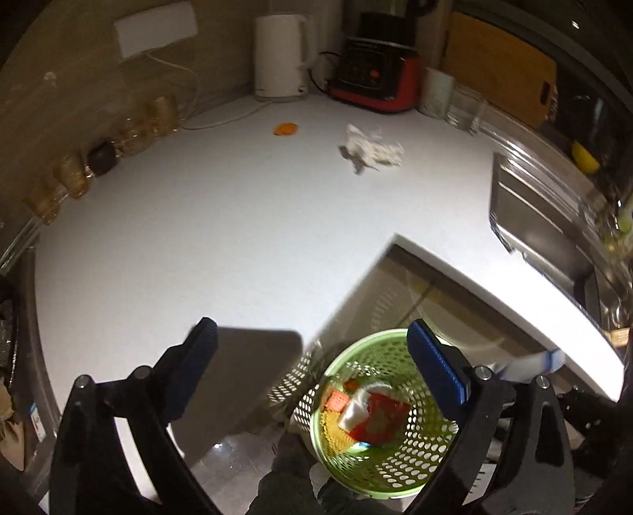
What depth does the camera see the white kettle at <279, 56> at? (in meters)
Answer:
0.430 m
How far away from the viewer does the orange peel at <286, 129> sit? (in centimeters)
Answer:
40.2 cm
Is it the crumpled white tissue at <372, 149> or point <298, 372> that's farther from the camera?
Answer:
the crumpled white tissue at <372, 149>
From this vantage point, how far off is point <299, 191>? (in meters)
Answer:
0.293 m
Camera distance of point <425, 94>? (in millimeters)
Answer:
490 mm
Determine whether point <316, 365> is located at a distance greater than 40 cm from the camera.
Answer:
no
